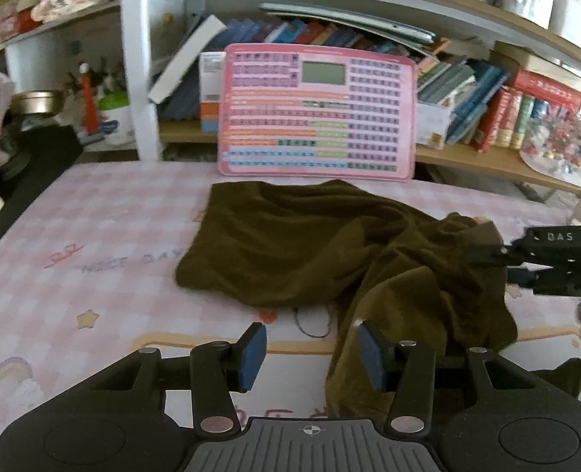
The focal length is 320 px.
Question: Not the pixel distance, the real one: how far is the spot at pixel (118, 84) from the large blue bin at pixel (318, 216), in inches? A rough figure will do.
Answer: not visible

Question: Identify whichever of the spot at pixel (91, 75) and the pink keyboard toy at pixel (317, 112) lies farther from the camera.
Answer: the spot at pixel (91, 75)

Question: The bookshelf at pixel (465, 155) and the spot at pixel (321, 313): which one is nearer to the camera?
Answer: the spot at pixel (321, 313)

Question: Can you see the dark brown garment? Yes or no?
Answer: yes

